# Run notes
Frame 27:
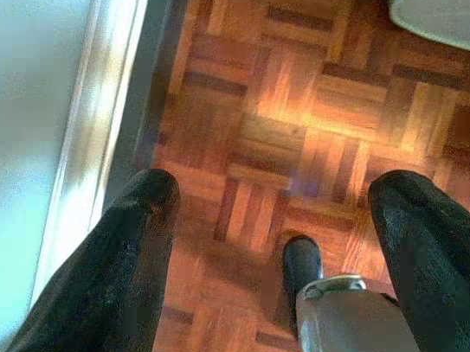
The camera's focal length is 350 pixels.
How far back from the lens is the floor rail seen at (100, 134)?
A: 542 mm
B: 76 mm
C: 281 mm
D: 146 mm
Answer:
A
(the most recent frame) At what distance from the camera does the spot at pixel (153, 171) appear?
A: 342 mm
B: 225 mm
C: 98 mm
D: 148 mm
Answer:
C
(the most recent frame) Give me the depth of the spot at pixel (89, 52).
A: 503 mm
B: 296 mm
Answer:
A
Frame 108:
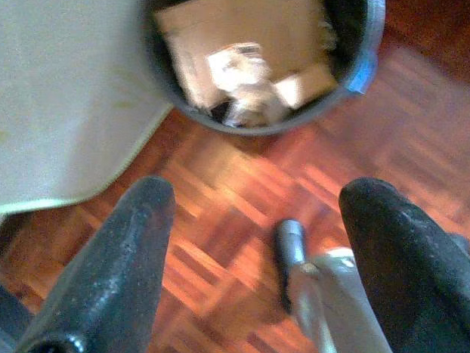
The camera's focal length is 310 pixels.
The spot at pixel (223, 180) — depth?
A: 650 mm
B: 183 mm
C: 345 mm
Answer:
A
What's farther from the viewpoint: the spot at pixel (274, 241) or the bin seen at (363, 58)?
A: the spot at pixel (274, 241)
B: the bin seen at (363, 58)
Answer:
A
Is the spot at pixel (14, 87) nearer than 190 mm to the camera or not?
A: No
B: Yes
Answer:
A
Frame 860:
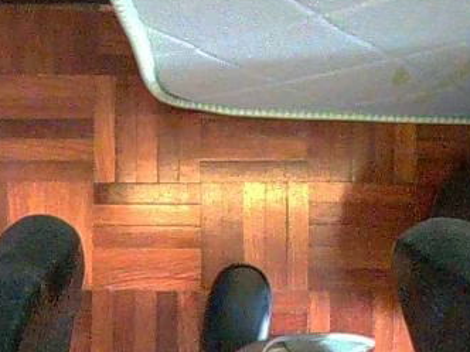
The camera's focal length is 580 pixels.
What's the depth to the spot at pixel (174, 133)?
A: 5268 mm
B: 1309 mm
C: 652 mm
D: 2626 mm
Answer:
C
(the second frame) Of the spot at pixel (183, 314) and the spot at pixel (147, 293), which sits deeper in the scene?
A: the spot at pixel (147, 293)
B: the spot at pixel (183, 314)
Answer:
B
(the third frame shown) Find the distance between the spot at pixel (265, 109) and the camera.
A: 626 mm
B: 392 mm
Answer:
A
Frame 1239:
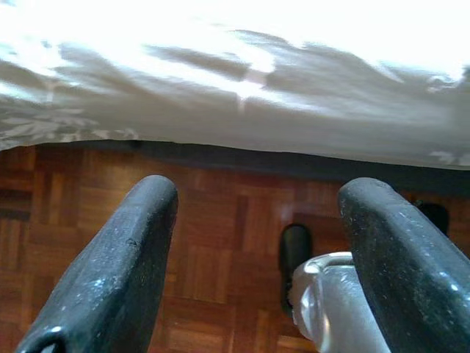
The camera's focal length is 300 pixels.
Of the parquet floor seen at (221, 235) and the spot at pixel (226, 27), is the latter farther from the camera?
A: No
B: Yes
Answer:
A
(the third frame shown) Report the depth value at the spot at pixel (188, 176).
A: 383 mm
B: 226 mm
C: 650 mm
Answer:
C
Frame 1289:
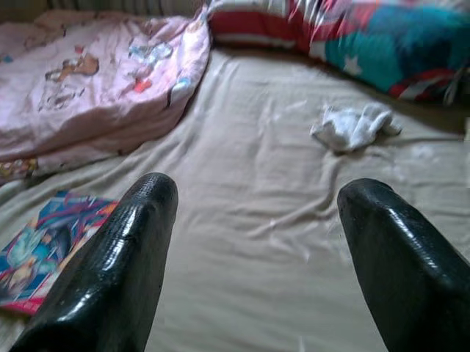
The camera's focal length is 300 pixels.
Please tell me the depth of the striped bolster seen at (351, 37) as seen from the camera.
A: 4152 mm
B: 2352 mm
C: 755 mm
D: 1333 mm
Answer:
C
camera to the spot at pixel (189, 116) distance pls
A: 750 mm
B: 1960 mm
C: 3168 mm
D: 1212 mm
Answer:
A
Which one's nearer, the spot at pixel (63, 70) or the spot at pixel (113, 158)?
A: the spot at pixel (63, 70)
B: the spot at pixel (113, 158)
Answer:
B
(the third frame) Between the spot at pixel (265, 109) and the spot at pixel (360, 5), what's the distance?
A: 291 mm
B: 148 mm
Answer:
A
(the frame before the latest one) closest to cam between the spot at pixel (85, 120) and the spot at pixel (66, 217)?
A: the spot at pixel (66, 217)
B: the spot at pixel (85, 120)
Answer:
B
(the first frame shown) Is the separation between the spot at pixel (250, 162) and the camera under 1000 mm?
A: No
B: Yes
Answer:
B
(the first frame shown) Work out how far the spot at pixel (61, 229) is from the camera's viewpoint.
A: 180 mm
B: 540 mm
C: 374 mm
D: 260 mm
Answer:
B
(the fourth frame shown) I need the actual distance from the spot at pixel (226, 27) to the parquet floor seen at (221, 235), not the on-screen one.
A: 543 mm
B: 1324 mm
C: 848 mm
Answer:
A
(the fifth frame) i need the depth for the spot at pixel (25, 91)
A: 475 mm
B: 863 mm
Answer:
B
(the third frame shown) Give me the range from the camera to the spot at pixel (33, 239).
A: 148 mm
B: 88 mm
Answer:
B
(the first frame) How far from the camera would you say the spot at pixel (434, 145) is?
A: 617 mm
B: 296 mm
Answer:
A
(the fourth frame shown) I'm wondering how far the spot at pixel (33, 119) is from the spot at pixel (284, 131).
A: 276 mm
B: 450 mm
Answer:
A
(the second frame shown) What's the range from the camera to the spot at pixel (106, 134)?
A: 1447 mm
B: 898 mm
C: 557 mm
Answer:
C
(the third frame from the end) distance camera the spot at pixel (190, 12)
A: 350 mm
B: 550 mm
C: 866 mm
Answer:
A
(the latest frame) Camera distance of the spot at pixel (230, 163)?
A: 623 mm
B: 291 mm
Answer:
A
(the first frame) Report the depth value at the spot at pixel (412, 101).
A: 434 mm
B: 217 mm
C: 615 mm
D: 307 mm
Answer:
C
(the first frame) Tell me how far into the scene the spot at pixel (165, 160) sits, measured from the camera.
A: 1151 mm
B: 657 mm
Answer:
B
